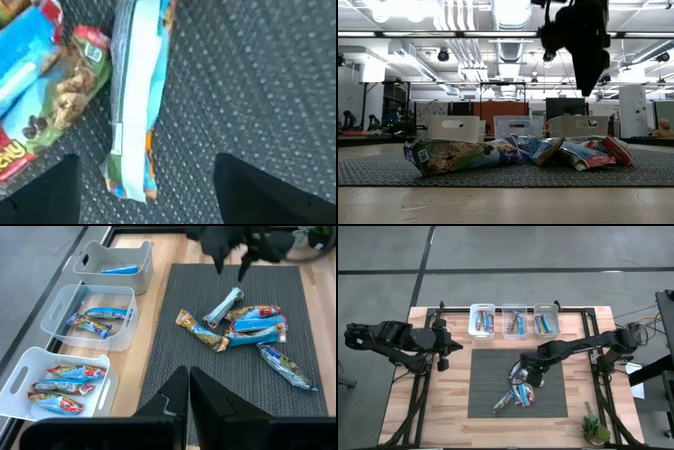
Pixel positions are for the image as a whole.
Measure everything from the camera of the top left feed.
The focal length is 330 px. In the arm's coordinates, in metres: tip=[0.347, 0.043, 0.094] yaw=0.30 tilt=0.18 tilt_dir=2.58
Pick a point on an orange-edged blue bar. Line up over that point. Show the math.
Orange-edged blue bar: at (135, 87)
Going straight down, the gripper lands at: (160, 112)
Gap right in the picture ~ -0.014 m
Gap up in the picture ~ 0.018 m
Picture right, in the arm's axes = (cos(yaw), sin(yaw)) = (cos(0.30), sin(0.30)) = (0.955, 0.296)
Picture up, in the arm's axes = (-sin(yaw), cos(yaw)) = (-0.296, 0.955)
Move = gap right * picture right + gap up * picture up = -0.014 * (0.955, 0.296) + 0.018 * (-0.296, 0.955) = (-0.019, 0.013) m
Target = tip + move = (0.347, 0.043) + (-0.019, 0.013) = (0.328, 0.056) m
Distance to move = sqrt((-0.019)**2 + 0.013**2) = 0.023 m
Lined up to begin with (within 0.02 m)? 0.023 >= 0.02, so no
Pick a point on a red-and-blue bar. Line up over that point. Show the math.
Red-and-blue bar: at (8, 101)
Going straight down, the gripper lands at: (160, 112)
Gap right in the picture ~ -0.089 m
Gap up in the picture ~ 0.007 m
Picture right, in the arm's axes = (cos(yaw), sin(yaw)) = (cos(0.30), sin(0.30)) = (0.955, 0.296)
Picture up, in the arm's axes = (-sin(yaw), cos(yaw)) = (-0.296, 0.955)
Move = gap right * picture right + gap up * picture up = -0.089 * (0.955, 0.296) + 0.007 * (-0.296, 0.955) = (-0.087, -0.020) m
Target = tip + move = (0.347, 0.043) + (-0.087, -0.020) = (0.260, 0.023) m
Distance to move = sqrt((-0.087)**2 + (-0.020)**2) = 0.089 m
Lined up to begin with (within 0.02 m)? 0.089 >= 0.02, so no
